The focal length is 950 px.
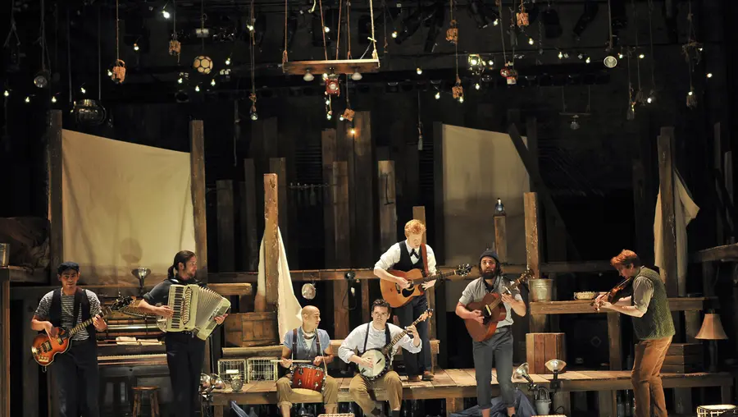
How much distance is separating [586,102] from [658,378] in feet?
18.6

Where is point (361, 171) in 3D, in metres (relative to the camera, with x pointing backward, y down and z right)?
(-13.48, -0.52, -0.11)

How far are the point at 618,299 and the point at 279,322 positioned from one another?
4.27 m

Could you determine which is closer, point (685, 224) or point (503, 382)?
point (503, 382)

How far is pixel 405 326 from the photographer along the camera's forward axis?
10.9 m

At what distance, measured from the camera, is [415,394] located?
35.2ft

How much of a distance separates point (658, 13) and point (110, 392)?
9494mm

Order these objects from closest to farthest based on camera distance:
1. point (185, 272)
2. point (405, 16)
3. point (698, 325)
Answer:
1. point (185, 272)
2. point (698, 325)
3. point (405, 16)

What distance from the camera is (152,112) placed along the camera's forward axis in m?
14.6

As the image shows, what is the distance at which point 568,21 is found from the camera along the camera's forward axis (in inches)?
563

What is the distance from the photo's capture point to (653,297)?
9812 mm

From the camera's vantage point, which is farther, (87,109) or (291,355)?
(87,109)

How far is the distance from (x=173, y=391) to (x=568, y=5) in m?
8.47

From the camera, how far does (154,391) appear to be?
1130cm

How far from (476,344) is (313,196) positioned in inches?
202

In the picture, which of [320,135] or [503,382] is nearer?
[503,382]

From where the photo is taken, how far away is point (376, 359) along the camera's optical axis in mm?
10391

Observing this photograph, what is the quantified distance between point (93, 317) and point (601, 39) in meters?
8.61

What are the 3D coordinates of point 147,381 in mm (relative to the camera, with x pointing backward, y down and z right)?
(-11680, 2121, -2726)

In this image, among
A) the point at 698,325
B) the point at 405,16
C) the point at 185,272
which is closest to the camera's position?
the point at 185,272

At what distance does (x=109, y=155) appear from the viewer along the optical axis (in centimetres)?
1291

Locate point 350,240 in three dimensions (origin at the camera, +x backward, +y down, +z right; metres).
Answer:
(-13.30, 0.44, -0.26)

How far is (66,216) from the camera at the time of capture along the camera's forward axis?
1212 cm
